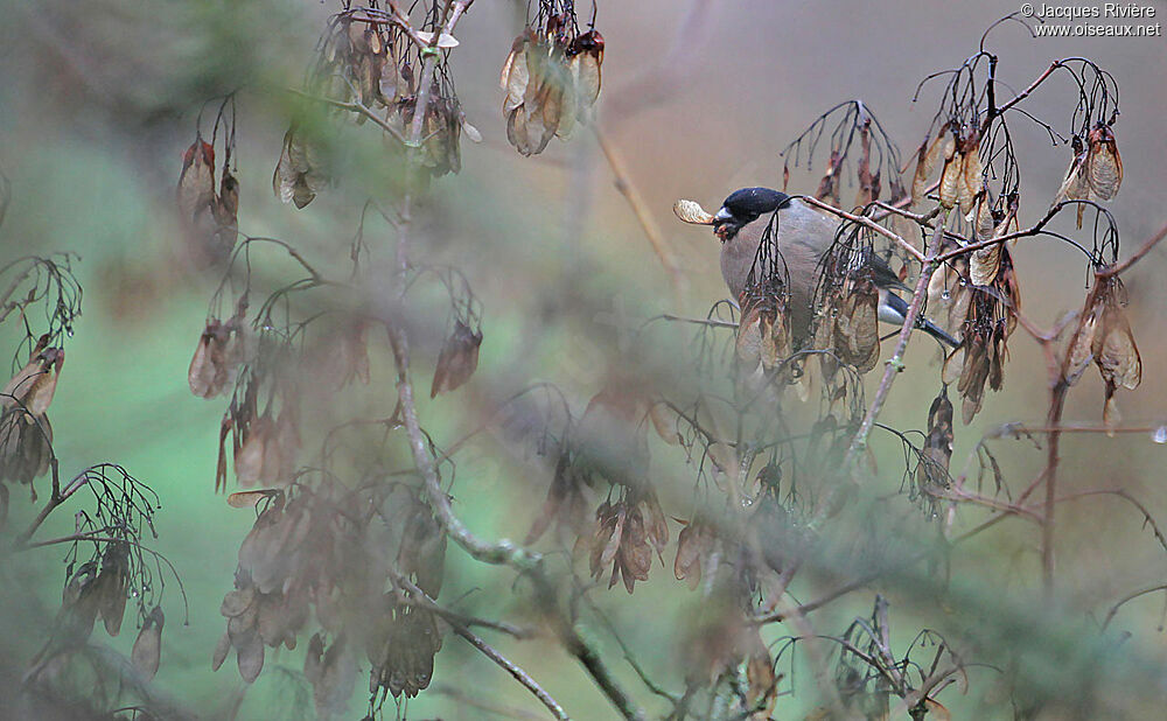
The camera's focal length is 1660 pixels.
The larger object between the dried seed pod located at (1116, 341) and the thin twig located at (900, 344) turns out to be the thin twig.
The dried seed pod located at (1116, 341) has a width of 0.8 inches.
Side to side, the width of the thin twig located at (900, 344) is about 0.2 inches.
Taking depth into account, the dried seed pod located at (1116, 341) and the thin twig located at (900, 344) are 4.4 inches apart.
